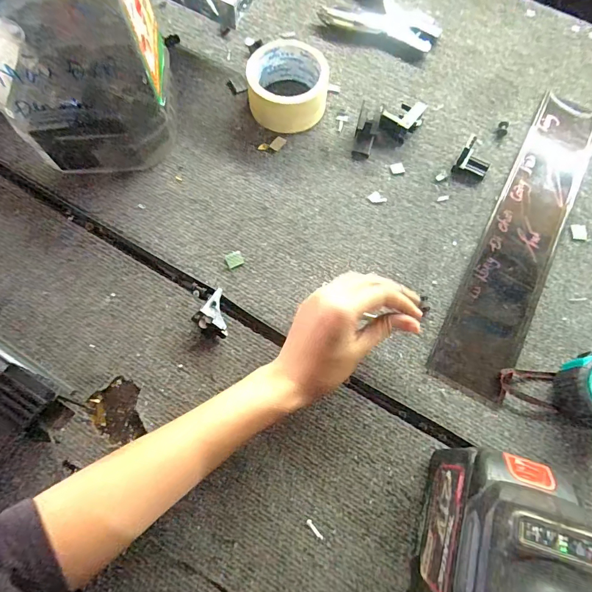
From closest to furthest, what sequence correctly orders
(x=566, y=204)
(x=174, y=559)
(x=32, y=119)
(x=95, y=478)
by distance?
(x=95, y=478)
(x=174, y=559)
(x=32, y=119)
(x=566, y=204)

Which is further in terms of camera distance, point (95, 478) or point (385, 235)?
point (385, 235)

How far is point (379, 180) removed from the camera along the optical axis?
45.5 cm

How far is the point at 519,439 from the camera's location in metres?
0.355

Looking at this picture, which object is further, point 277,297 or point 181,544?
point 277,297

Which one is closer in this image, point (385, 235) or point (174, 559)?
point (174, 559)

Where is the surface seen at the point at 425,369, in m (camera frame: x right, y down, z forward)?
(0.125, 0.071, 0.375)

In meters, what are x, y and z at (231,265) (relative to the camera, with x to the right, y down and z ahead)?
(-0.068, -0.032, 0.410)

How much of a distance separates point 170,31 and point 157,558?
2.049ft

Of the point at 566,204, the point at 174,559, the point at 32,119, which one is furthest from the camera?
the point at 566,204

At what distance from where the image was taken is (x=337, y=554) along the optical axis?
325mm

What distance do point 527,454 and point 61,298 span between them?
0.471 meters

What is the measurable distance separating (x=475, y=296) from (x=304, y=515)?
266mm

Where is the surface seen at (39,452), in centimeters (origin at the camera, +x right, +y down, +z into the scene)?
(-23.2, 14.1, 35.3)

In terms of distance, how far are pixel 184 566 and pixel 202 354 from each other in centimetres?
17.5

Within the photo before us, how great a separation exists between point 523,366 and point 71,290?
45.9cm

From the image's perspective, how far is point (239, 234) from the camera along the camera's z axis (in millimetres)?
424

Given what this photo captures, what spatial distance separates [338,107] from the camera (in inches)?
19.55

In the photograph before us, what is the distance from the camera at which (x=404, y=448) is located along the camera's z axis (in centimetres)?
35.2

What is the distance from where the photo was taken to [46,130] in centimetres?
38.8

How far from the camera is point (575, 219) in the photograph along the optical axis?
1.458 feet

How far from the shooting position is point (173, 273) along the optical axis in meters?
0.408

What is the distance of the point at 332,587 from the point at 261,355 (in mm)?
200
